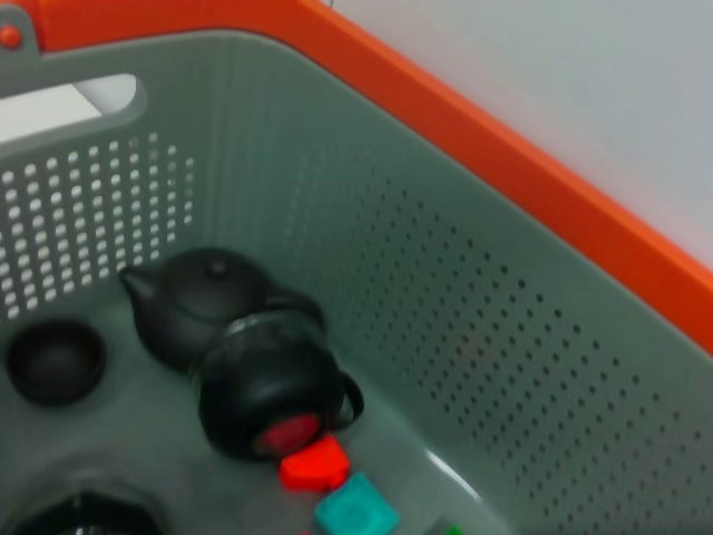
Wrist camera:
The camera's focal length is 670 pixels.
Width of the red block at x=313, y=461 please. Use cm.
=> approx. 3.6 cm
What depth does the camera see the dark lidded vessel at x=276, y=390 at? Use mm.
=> approx. 317 mm
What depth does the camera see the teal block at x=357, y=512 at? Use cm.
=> approx. 35.5 cm
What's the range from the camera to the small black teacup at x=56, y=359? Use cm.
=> approx. 36.1 cm
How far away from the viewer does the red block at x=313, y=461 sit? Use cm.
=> approx. 36.0 cm
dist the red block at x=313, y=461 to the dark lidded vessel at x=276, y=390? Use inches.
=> approx. 2.5 in
